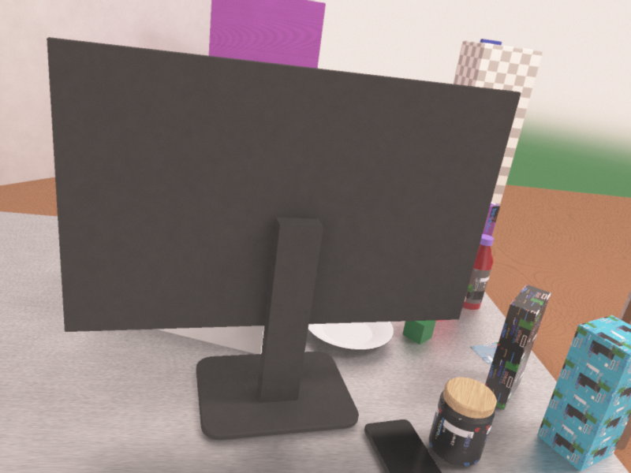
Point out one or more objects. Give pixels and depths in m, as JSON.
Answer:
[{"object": "box", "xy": [516, 343], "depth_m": 0.763}, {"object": "monitor", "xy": [265, 210], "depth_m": 0.645}, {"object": "jar", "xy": [462, 421], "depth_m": 0.653}]

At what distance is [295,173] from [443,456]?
1.359 ft

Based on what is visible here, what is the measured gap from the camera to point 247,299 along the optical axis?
689 mm

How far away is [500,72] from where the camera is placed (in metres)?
2.349

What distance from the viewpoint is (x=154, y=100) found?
56.0 cm

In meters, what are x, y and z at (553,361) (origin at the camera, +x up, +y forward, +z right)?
(-0.623, 2.593, 1.185)

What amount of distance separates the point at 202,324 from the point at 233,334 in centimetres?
16.7

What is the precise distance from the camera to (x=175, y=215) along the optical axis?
0.618 metres

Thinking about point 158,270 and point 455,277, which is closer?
point 158,270

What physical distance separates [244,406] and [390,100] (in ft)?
1.481

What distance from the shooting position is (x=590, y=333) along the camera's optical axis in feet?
2.207

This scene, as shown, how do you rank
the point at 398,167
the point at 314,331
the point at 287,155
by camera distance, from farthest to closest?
the point at 314,331
the point at 398,167
the point at 287,155

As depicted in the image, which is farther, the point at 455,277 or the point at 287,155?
the point at 455,277

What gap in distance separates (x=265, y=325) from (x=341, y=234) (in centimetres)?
16.0

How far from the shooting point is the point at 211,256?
65.1 cm

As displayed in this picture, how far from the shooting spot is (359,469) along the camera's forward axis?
0.657 metres

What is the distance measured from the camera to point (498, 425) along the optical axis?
76.8 cm

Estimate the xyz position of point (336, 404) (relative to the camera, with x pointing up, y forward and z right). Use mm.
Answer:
(-241, 749, 30)
